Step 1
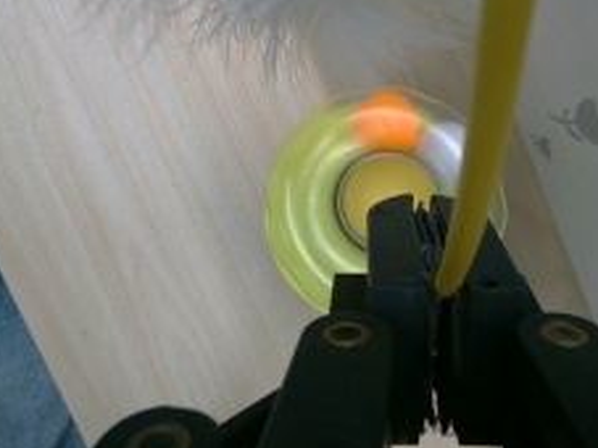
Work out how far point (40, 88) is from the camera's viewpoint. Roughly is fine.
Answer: 0.29 m.
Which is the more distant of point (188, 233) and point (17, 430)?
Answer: Point (17, 430).
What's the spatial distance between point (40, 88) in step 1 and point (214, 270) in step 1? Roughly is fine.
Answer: 0.12 m.
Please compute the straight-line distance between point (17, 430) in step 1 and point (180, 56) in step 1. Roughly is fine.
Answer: 0.22 m.
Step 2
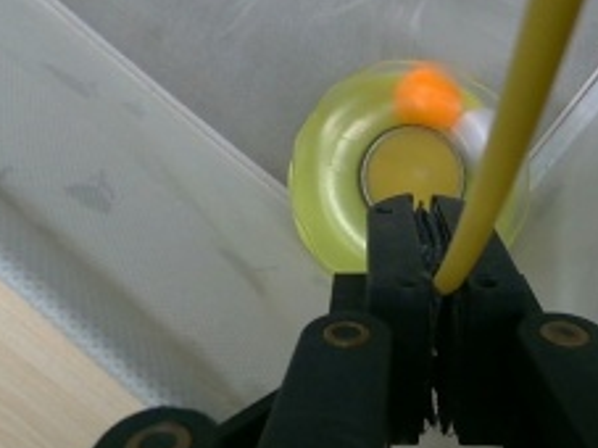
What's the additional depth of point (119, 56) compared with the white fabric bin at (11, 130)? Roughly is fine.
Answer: 0.14 m.
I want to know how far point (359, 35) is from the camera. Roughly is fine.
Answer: 0.26 m.
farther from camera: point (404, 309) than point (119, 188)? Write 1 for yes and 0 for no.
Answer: 0
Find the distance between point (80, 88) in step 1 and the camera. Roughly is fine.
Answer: 0.29 m.
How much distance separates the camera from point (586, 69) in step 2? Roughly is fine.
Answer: 0.24 m.
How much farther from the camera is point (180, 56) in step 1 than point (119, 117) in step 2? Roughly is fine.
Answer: 0.08 m.
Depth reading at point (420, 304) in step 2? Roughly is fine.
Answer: 0.08 m.
